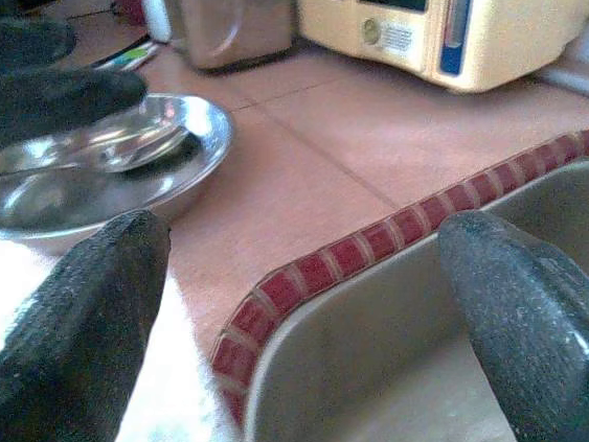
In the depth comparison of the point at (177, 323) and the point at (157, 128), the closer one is the point at (177, 323).
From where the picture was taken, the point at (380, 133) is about 0.296 m away.
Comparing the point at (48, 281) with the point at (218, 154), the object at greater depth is the point at (218, 154).
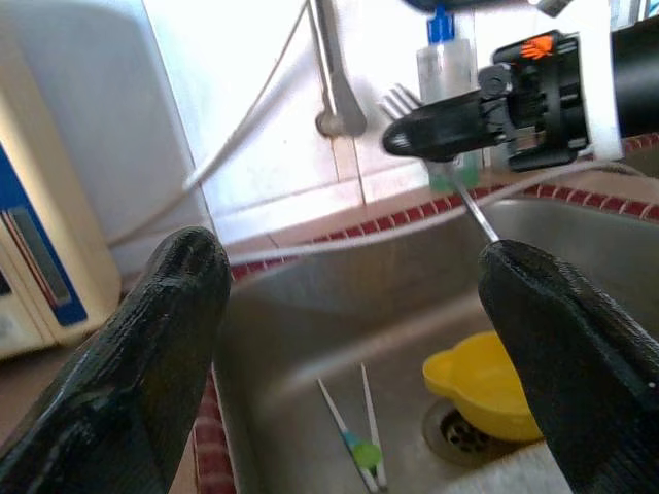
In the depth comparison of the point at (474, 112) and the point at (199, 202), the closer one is the point at (474, 112).
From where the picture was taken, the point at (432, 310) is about 0.510 m away.
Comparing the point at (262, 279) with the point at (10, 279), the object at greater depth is the point at (262, 279).
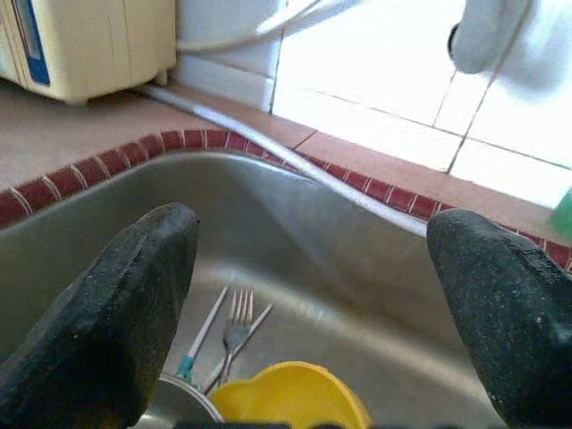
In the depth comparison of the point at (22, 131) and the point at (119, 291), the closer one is the point at (119, 291).
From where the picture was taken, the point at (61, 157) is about 0.247 m away.
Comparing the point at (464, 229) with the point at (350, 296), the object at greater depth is the point at (350, 296).
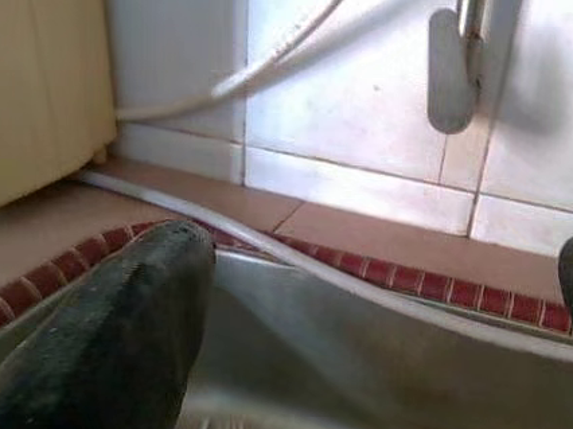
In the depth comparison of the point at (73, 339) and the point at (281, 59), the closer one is the point at (73, 339).
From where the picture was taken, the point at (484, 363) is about 0.327 m away.
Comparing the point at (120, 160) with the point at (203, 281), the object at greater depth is the point at (120, 160).
